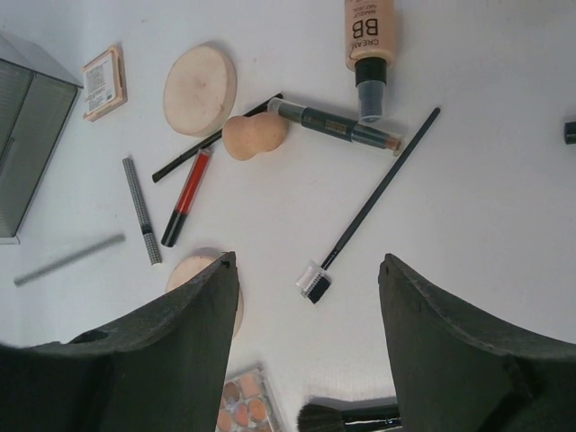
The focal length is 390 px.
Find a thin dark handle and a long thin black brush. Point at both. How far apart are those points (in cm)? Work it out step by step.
Thin dark handle: at (400, 161), depth ≈ 28.5 cm
Long thin black brush: at (313, 283), depth ≈ 31.3 cm
Gap across the image ≈ 11.4 cm
Depth gap = 31.3 - 28.5 = 2.8 cm
Distance = √(gap across the image² + depth gap²) = √(11.4² + 2.8²) = 11.7 cm
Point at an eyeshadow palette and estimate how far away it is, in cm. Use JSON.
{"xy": [247, 409], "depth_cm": 33.5}
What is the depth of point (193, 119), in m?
0.38
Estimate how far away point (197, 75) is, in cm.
38.0
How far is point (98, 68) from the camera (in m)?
0.47
